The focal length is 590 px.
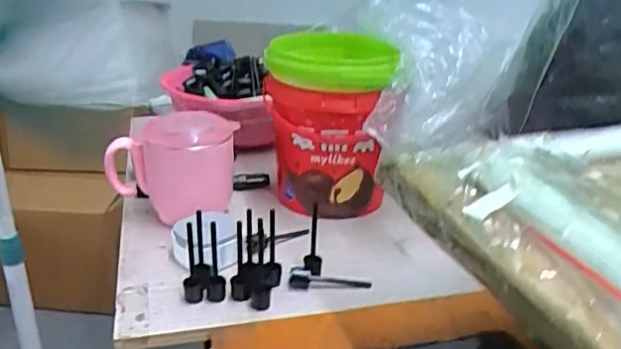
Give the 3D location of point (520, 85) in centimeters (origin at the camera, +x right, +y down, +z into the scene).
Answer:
(16.5, -7.0, 46.8)

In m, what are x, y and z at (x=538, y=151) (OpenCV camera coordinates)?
(0.120, -0.012, 0.314)

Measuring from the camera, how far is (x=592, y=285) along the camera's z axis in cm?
21.6

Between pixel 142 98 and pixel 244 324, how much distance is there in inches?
49.53

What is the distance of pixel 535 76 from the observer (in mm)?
448

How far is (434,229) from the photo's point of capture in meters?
0.293

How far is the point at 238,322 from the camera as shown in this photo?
422 millimetres

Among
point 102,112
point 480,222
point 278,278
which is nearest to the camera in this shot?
point 480,222

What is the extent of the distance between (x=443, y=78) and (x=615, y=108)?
0.442 ft

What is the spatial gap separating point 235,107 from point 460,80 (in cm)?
26.1

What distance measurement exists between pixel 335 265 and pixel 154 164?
0.593 ft

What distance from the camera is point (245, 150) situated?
688 mm

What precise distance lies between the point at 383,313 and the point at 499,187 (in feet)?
0.553

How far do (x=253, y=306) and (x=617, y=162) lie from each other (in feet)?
0.834

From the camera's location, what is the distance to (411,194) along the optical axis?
0.322 meters

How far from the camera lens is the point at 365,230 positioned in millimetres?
549

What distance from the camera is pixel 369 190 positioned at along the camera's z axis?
548mm

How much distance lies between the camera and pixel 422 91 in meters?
0.483

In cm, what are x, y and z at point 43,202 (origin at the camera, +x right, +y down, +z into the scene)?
(-77.4, 8.2, 172.1)

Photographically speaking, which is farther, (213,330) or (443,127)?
(443,127)

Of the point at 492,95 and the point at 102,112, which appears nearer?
the point at 492,95

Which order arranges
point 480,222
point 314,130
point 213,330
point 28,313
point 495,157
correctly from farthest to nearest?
point 28,313
point 314,130
point 213,330
point 495,157
point 480,222

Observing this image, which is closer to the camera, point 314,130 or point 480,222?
point 480,222
